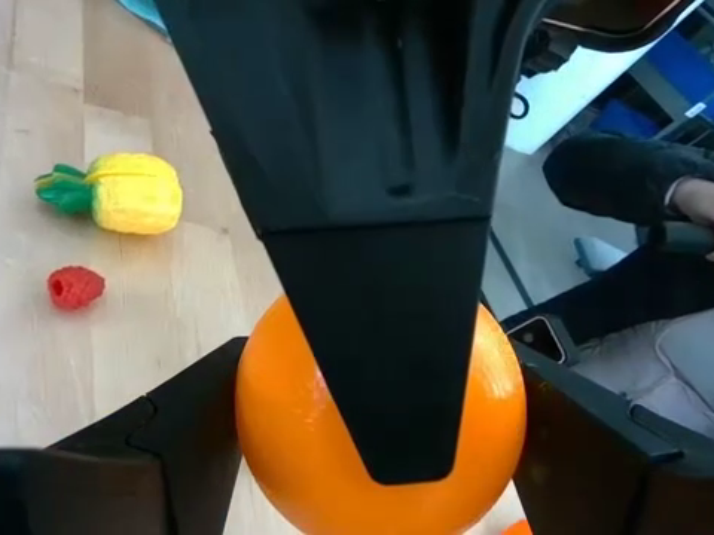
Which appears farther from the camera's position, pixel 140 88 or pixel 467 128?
pixel 140 88

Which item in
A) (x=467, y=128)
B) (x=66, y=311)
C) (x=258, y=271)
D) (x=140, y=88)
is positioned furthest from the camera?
(x=140, y=88)

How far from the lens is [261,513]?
0.239m

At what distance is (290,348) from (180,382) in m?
0.019

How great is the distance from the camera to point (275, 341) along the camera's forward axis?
7.8cm

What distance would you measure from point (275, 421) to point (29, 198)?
0.873 ft

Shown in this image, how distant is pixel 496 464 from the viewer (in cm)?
7.8

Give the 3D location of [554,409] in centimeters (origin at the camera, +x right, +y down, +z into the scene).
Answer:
(3.0, 2.2, 7.6)

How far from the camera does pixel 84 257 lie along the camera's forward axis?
26.1 cm

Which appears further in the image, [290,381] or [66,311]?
[66,311]

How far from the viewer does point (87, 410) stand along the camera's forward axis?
0.218m

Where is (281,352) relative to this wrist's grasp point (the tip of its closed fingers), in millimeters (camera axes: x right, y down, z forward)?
(-13, -6, -33)

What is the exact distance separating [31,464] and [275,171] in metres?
0.035

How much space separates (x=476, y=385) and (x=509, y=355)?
1.0 centimetres

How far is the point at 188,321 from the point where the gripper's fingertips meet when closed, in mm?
197

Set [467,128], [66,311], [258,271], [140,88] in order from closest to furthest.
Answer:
[467,128] < [66,311] < [258,271] < [140,88]

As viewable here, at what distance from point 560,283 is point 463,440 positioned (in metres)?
2.742

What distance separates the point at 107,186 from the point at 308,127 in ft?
0.812

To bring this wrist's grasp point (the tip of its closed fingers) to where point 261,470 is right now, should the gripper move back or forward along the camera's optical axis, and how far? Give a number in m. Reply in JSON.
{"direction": "back", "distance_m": 0.033}

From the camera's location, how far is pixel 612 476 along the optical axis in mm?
63

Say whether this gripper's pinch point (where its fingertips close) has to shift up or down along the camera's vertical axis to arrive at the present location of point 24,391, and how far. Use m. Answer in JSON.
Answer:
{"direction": "down", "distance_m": 0.037}

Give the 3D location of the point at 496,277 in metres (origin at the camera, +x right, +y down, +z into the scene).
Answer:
(0.634, 0.045, 2.276)

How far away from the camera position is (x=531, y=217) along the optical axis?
114.77 inches

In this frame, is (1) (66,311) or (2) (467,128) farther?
(1) (66,311)

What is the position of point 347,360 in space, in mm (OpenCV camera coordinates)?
(-1, 12, 61)

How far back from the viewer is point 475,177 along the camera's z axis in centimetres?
5.7

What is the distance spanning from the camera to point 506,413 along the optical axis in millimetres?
79
